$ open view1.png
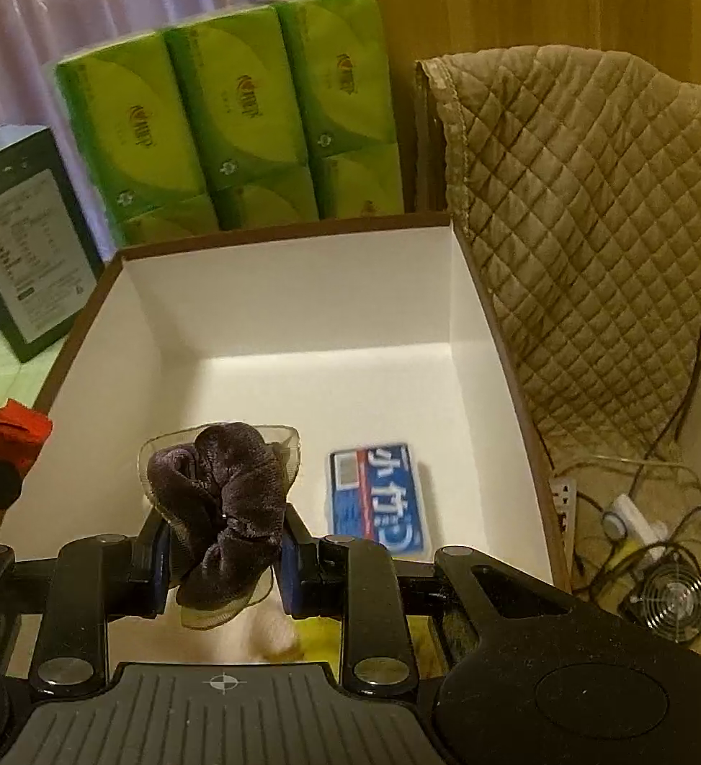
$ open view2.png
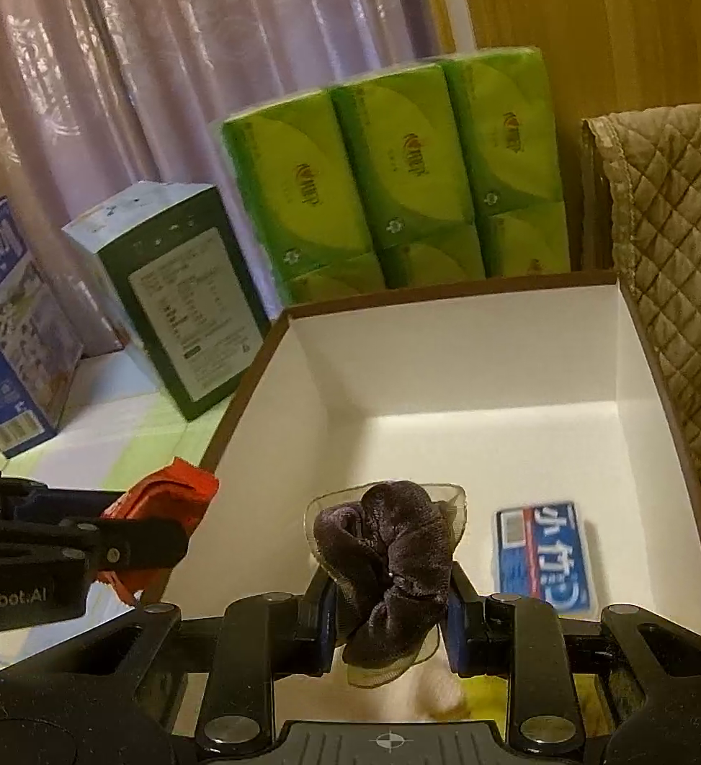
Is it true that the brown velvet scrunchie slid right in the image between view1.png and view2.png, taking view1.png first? yes
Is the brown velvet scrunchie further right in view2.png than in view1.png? yes
